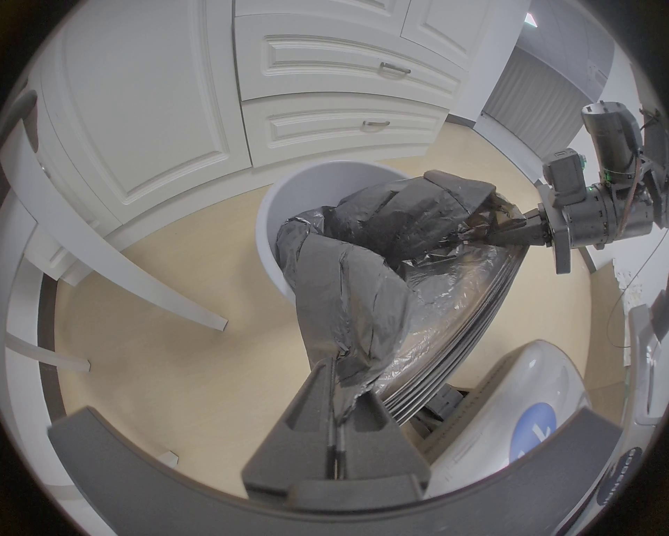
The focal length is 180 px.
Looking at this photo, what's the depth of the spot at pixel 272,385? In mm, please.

It's roughly 291mm from the lens.

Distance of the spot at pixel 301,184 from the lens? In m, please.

Maybe 0.214m.

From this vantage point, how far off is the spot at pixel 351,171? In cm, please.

That's 23.8cm.

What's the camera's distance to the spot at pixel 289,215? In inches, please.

About 8.7in.

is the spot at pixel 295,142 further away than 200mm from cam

Yep.

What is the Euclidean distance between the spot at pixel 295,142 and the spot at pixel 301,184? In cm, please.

It's about 32.8cm.

